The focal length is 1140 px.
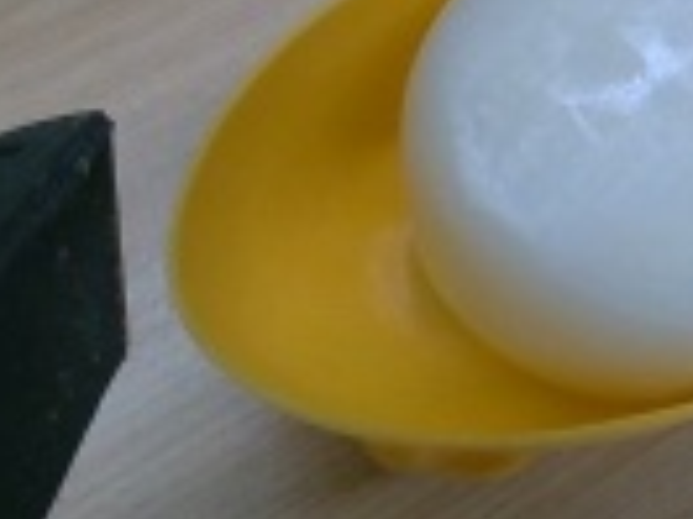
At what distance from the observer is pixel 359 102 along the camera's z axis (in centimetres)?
17.0

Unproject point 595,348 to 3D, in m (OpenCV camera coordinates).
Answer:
(0.031, 0.011, 0.142)

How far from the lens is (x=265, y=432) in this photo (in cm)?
19.5

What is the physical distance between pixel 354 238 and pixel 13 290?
9.8cm

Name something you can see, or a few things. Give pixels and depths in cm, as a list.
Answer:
- yellow bowl (328, 243): 17.2 cm
- white ball (648, 144): 13.9 cm

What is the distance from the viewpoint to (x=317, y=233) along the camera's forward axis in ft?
0.563

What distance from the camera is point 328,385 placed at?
0.510ft

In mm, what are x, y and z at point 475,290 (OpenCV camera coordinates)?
(17, 4, 149)

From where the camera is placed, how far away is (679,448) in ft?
0.632

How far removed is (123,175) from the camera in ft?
0.692

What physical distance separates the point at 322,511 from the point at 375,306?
1.55 inches

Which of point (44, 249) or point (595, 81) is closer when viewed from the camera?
point (44, 249)

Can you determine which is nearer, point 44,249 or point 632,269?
point 44,249

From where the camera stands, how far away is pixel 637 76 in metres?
0.141

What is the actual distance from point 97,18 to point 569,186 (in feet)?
0.390

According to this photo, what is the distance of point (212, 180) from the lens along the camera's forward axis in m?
0.157
